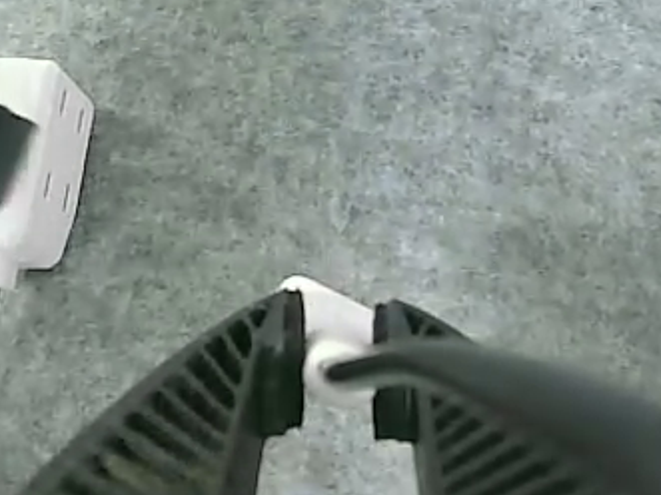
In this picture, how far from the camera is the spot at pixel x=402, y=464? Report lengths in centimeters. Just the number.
22.2
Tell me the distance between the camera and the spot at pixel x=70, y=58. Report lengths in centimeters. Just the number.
26.5
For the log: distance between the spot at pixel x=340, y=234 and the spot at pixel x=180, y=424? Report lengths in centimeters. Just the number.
13.1
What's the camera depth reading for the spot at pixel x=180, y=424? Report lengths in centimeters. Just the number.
11.2
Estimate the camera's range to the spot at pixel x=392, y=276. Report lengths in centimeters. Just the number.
23.4
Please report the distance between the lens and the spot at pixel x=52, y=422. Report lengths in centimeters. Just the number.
23.7
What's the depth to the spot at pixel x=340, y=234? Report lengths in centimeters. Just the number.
23.9
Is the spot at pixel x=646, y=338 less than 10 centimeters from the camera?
no
